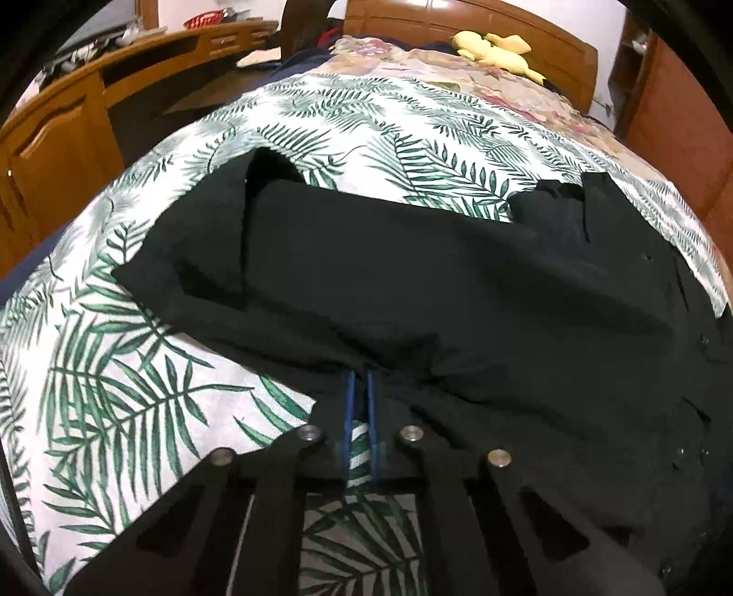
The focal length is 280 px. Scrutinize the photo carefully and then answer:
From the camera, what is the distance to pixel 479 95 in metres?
0.56

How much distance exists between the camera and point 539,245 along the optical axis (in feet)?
0.41

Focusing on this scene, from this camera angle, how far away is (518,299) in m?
0.12

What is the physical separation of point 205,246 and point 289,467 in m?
0.10

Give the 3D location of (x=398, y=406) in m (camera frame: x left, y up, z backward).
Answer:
(-0.012, -0.035, -0.094)

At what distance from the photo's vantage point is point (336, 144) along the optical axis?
9.33 inches

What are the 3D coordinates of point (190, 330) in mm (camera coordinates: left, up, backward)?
(84, -12, -118)

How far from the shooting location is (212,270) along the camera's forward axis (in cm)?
11.5

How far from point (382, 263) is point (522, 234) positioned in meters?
0.08

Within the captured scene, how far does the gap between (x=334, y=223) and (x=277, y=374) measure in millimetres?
75

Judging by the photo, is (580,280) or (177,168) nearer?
(580,280)

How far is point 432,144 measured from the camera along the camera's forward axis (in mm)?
259

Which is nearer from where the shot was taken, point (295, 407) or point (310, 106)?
point (295, 407)

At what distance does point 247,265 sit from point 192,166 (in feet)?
0.65

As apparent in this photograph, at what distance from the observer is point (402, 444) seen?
74 mm

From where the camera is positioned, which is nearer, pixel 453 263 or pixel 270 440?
pixel 270 440

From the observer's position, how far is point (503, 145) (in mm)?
310
